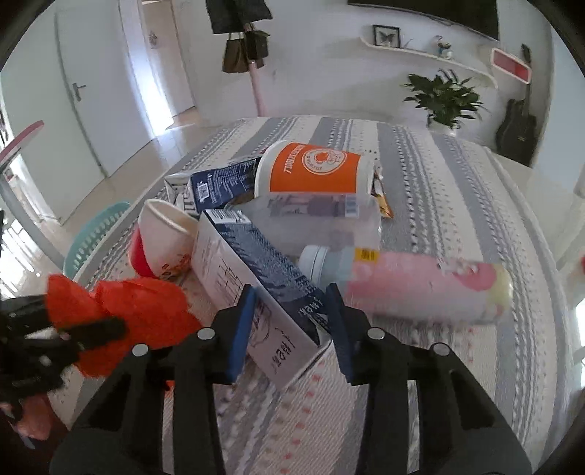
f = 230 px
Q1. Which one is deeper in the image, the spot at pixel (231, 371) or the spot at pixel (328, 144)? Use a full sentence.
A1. Of the spot at pixel (328, 144) and the spot at pixel (231, 371), the one with the larger depth is the spot at pixel (328, 144).

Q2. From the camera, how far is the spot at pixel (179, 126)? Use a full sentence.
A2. Seen from the camera, the spot at pixel (179, 126) lies at a depth of 82.3 inches.

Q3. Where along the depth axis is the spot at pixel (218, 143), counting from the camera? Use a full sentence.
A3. The depth of the spot at pixel (218, 143) is 17.2 inches.

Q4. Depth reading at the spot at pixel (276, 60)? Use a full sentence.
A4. From where the picture was taken, the spot at pixel (276, 60) is about 49.4 inches away.

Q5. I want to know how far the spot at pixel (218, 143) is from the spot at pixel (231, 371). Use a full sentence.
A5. In the real scene, the spot at pixel (218, 143) and the spot at pixel (231, 371) are separated by 18.5 inches, point to point.

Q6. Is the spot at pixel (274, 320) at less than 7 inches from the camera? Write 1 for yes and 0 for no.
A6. 1

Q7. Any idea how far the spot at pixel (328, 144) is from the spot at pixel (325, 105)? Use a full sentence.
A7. Measured in 3D, the distance from the spot at pixel (328, 144) to the spot at pixel (325, 105) is 53.2 inches.

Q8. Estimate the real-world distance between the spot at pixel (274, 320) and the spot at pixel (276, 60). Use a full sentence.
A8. The estimated distance from the spot at pixel (276, 60) to the spot at pixel (274, 320) is 68.7 inches.

